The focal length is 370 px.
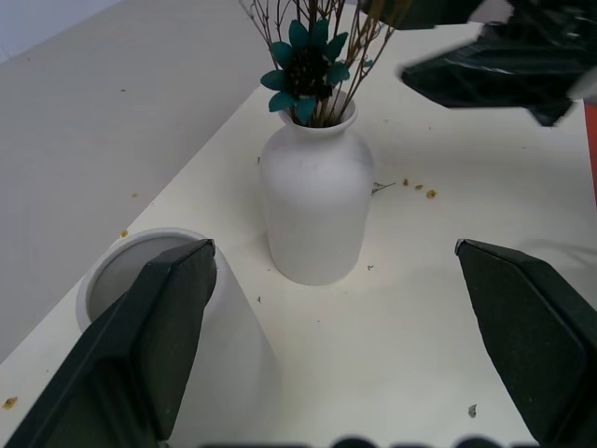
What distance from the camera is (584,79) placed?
5.69 inches

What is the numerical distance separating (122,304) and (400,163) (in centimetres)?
34.8

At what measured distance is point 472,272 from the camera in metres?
0.094

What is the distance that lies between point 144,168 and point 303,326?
0.817 feet

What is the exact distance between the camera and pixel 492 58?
0.458ft

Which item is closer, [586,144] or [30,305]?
[30,305]

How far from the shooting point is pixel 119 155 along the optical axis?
40.9 centimetres

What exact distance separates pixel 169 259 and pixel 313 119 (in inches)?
5.80

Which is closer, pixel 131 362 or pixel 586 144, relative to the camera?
pixel 131 362

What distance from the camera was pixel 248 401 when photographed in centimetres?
19.6

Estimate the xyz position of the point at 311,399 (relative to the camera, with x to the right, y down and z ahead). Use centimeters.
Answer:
(0.9, 11.2, 23.5)

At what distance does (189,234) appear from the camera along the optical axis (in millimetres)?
152

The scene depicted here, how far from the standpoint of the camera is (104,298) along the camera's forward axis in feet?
0.460

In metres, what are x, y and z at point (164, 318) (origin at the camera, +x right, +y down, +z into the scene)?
(-0.025, 0.018, 0.070)

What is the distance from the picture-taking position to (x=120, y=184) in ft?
1.244

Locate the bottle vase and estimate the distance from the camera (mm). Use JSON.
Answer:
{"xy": [315, 210], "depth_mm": 224}

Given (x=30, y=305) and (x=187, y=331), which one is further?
(x=30, y=305)

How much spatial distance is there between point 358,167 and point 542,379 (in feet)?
0.552
